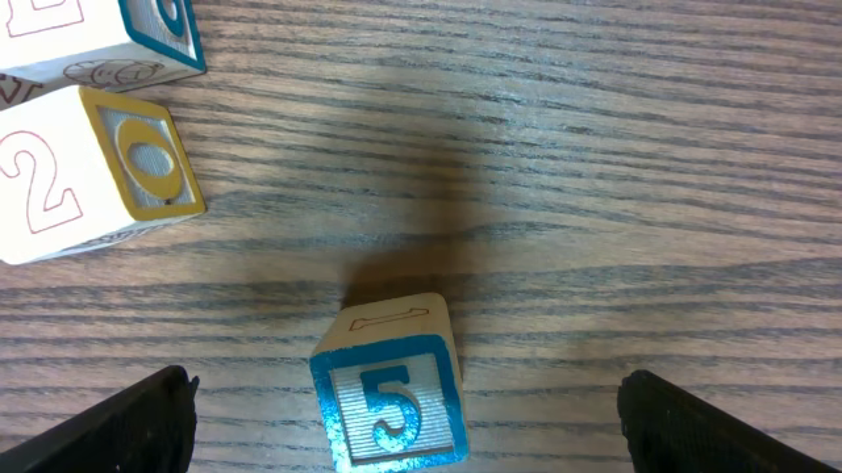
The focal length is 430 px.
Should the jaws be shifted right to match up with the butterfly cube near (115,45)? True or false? false
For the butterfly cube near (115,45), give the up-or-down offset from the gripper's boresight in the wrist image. up 0.071 m
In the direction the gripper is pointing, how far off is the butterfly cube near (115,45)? 0.019 m
